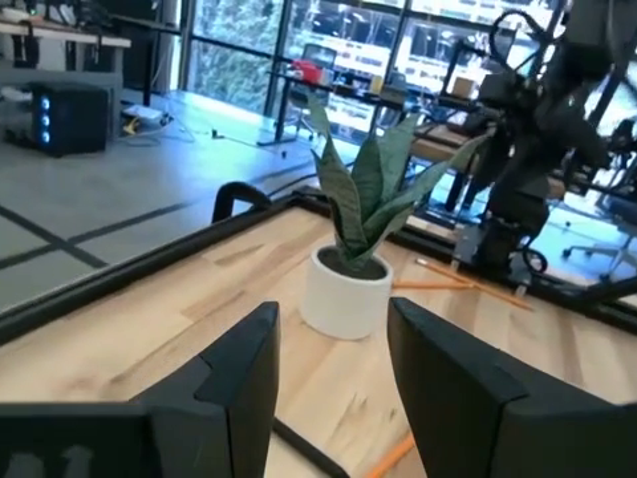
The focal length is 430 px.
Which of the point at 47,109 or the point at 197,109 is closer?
the point at 47,109

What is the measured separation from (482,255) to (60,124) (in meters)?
3.378

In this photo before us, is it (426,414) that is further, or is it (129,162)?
(129,162)

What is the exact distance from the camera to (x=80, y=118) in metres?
3.221

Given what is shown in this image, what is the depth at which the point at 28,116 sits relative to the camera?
3.340 meters

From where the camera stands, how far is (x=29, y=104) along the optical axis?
3340 mm

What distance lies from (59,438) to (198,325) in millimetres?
426

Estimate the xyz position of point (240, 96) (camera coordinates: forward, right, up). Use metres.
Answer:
(5.195, -0.951, 1.734)

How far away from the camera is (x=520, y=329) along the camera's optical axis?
1.978 feet

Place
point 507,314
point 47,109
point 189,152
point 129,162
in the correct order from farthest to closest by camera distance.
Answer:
point 189,152 → point 129,162 → point 47,109 → point 507,314

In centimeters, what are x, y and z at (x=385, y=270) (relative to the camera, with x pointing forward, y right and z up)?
(50.4, 7.6, -3.6)

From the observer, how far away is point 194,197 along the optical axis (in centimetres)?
313.8

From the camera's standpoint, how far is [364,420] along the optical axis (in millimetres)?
381

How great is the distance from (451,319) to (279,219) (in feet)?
1.095

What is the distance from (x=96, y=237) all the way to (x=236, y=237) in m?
1.952

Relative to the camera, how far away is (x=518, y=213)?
674mm

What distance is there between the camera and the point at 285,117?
516.0 centimetres
